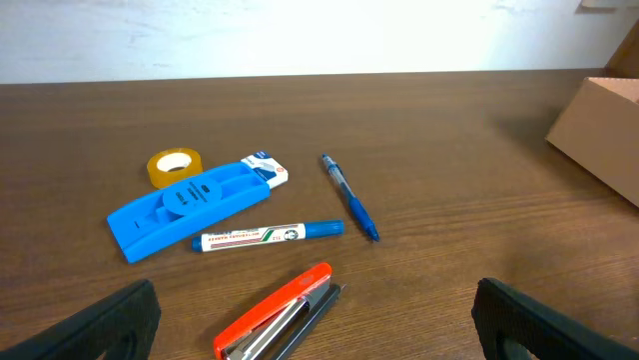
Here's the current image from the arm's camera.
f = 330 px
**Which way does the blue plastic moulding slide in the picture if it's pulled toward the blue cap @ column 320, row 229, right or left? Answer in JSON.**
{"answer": "right"}

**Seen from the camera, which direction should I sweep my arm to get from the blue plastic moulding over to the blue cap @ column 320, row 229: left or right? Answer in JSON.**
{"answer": "right"}

